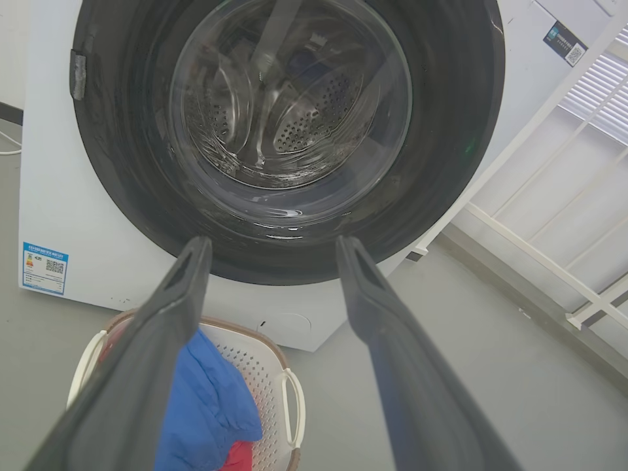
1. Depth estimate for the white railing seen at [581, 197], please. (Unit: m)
1.65 m
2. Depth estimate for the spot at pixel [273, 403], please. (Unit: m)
0.52 m
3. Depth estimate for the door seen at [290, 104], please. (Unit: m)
0.43 m
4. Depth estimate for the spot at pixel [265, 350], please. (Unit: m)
0.55 m
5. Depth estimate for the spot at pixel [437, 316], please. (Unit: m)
1.22 m
